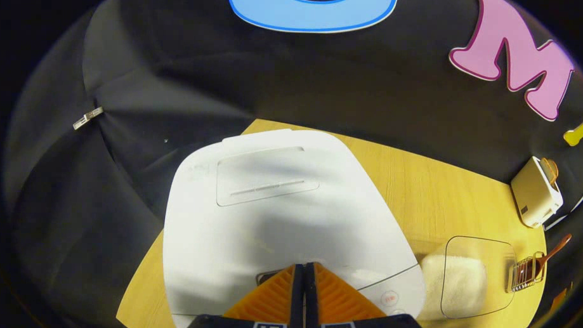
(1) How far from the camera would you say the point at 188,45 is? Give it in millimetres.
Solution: 353 millimetres
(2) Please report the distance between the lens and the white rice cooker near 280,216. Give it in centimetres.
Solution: 19.5 centimetres
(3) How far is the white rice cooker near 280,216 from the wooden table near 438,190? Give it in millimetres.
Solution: 472 millimetres
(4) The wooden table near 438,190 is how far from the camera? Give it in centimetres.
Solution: 43.8 centimetres
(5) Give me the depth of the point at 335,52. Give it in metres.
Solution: 0.322 metres
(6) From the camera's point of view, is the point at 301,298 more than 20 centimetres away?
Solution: no
